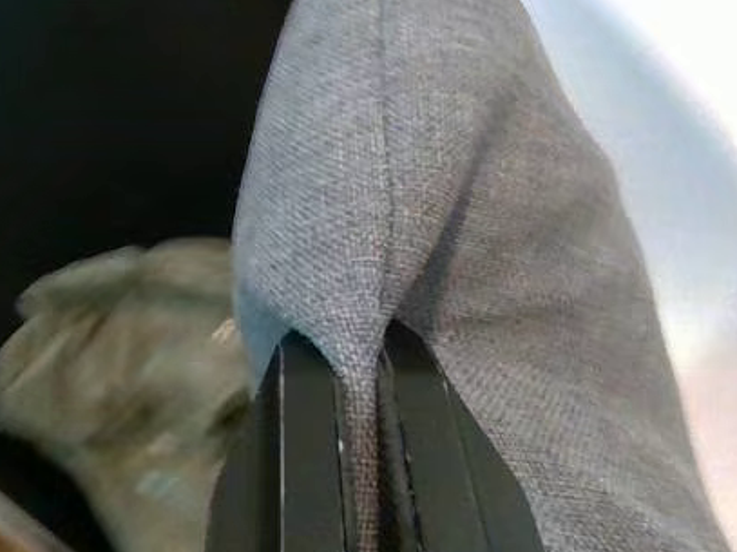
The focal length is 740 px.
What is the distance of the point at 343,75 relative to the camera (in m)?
0.117

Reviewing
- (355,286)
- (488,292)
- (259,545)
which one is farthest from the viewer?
(488,292)

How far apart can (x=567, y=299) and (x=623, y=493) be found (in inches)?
1.41

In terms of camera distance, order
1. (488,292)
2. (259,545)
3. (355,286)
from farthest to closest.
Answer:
1. (488,292)
2. (355,286)
3. (259,545)

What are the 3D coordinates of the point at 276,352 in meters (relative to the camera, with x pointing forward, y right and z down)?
(0.093, -0.012, 0.010)

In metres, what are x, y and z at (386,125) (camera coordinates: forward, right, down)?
(0.110, 0.003, -0.022)

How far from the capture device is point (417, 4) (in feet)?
0.423

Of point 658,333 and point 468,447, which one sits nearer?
point 468,447

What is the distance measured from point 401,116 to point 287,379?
0.152 ft

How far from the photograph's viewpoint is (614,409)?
133 mm

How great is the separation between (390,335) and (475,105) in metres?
0.048

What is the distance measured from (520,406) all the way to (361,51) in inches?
2.44

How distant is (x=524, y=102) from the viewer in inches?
5.54

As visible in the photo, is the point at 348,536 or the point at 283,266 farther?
the point at 283,266

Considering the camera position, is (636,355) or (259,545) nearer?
(259,545)

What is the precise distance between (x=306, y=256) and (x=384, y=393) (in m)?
0.023

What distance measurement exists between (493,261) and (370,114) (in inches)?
1.42

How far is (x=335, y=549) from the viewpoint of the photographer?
6.9cm

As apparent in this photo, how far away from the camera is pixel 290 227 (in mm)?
104

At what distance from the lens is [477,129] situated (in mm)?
125

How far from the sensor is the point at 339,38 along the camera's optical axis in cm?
12.3

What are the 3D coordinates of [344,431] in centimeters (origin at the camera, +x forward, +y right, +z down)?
(8.2, -0.3, 1.7)

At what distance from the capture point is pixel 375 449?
0.283 ft
